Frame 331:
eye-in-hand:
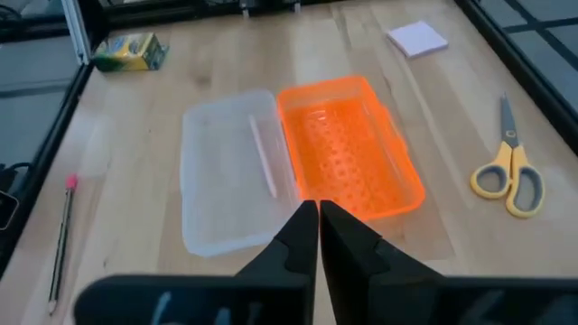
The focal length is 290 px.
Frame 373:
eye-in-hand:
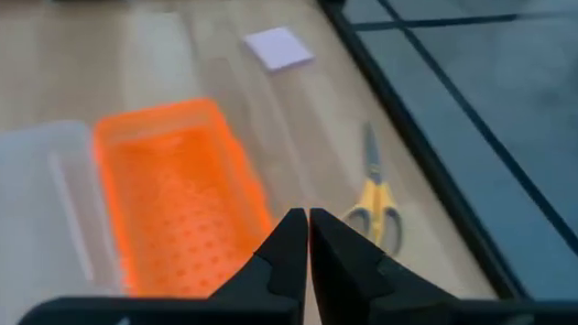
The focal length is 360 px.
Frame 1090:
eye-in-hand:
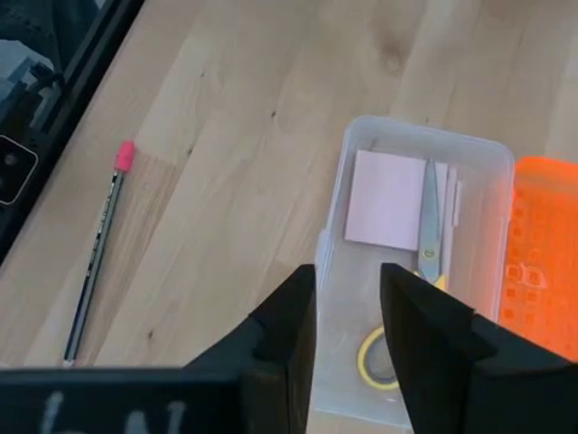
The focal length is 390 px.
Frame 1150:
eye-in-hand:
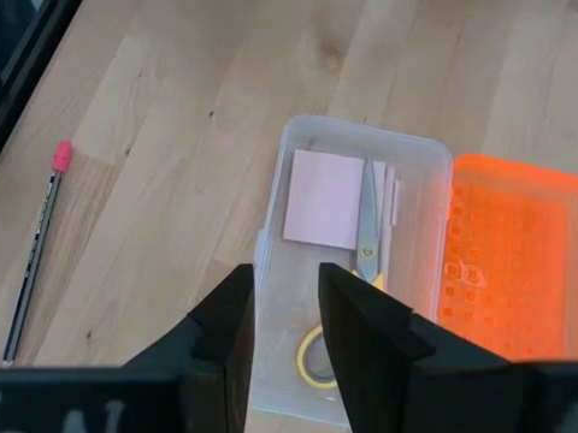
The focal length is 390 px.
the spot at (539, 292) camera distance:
34.3 cm.
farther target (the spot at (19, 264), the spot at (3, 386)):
The spot at (19, 264).
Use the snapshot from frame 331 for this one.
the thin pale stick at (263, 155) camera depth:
40.3 cm.
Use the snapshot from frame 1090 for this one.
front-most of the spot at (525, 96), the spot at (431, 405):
The spot at (431, 405).
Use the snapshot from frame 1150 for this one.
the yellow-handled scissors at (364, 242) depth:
32.6 cm.
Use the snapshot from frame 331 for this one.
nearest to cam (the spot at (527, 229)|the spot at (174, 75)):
The spot at (527, 229).
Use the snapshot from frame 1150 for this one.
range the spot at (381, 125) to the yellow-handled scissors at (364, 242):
10.7 cm.
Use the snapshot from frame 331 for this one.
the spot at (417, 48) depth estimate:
50.4 cm.
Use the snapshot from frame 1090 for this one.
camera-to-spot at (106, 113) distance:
33.4 cm.
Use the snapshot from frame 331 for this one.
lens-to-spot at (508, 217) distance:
33.3 cm.
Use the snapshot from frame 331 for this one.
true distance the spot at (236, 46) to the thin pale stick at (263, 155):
26.9 cm.
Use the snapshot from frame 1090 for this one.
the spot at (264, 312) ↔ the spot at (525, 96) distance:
36.8 cm.
